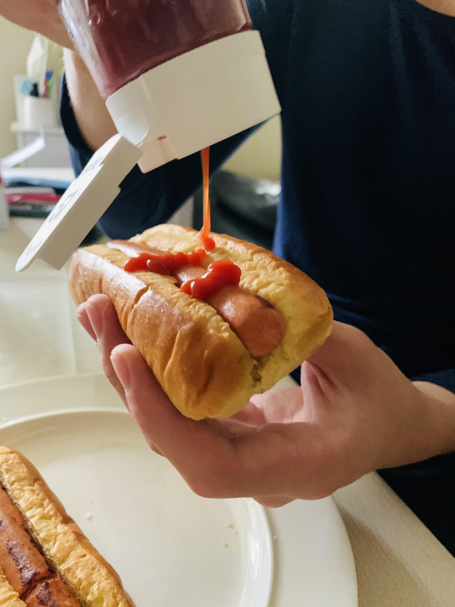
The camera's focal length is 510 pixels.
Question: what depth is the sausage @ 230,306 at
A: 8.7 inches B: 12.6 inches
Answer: A

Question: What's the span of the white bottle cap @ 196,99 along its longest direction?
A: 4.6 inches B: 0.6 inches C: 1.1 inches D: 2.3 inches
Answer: D

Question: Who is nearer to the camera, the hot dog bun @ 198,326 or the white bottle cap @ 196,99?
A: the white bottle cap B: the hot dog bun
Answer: A

